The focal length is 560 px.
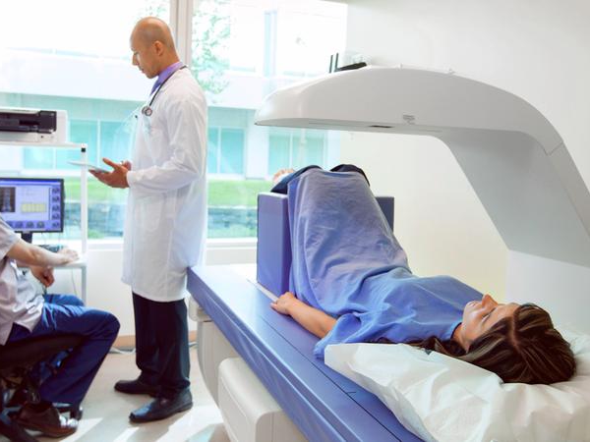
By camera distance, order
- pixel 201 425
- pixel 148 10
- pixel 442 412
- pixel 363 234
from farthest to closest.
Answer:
pixel 148 10, pixel 201 425, pixel 363 234, pixel 442 412

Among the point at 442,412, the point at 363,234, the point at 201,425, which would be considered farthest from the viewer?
the point at 201,425

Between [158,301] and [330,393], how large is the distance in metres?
1.47

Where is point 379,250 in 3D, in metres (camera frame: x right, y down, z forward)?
(0.28, 0.10, 1.86)

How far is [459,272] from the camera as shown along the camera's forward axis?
272cm

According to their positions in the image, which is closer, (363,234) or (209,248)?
(363,234)

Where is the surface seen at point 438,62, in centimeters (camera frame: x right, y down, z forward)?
(72, -80, 282)

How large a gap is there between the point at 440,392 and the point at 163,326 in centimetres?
176

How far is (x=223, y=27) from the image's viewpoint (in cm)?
370

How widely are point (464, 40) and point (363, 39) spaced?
0.96 m

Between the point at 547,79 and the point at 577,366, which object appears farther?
the point at 547,79

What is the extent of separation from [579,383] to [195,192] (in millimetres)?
1809

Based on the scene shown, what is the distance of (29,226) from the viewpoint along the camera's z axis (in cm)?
289

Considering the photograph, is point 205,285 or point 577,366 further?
point 205,285

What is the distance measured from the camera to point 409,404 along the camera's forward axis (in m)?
0.97

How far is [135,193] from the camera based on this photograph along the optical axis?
247 centimetres

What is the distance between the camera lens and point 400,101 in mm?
1288

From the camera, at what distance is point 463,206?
268cm

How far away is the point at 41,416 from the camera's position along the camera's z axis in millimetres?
2268

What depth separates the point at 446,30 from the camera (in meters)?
2.75

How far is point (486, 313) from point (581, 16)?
135 cm

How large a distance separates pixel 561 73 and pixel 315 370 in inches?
62.3

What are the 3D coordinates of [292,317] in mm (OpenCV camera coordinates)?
(-8, 302, 1728)
